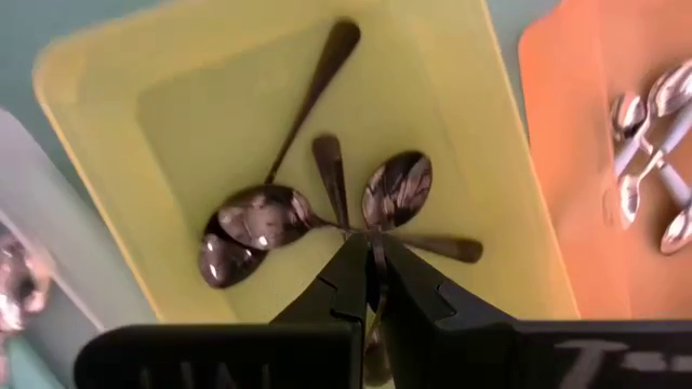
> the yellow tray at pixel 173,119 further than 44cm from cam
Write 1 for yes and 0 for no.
0
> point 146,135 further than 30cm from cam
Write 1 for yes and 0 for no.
0
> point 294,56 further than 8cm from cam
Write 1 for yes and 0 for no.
1
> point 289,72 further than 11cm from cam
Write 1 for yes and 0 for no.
1
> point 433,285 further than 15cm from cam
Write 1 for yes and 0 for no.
0
